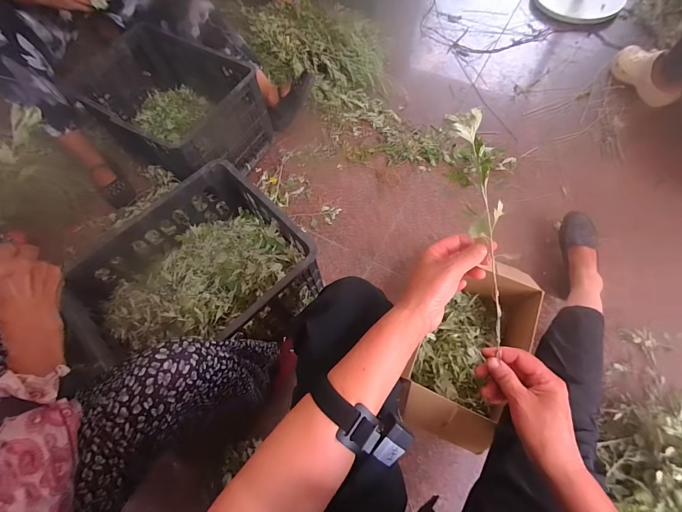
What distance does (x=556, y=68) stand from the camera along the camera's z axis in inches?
44.59

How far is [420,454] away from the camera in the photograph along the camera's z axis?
0.733 meters

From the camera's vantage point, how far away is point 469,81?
3.708ft

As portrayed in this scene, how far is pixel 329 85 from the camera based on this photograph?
109.9 cm

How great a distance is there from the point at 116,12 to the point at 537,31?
4.660 ft

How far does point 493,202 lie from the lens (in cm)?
94.3

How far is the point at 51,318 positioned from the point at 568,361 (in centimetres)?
80.4

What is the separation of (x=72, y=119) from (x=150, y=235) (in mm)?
419

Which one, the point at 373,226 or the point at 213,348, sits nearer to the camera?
the point at 213,348

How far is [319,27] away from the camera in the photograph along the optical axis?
110.9 cm

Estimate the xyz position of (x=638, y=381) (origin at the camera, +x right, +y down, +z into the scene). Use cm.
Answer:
(68.8, 28.9, 74.9)

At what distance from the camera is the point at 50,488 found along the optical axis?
33.4 cm

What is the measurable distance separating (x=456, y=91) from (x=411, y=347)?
1.094 metres

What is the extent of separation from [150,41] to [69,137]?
0.395 metres

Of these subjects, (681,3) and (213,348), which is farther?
(681,3)

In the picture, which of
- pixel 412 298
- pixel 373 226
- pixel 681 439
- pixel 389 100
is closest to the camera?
pixel 412 298

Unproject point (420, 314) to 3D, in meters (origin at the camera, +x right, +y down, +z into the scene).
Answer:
(0.077, 0.056, 0.318)

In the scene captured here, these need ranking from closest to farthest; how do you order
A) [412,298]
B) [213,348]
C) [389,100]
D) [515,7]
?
1. [412,298]
2. [213,348]
3. [389,100]
4. [515,7]

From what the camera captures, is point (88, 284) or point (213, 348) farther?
point (88, 284)

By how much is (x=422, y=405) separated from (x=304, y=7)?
1.289m

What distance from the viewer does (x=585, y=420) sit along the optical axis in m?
0.515

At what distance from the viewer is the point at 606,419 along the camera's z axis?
0.714 meters

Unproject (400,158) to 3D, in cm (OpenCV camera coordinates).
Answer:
(18.8, -31.1, 101.9)
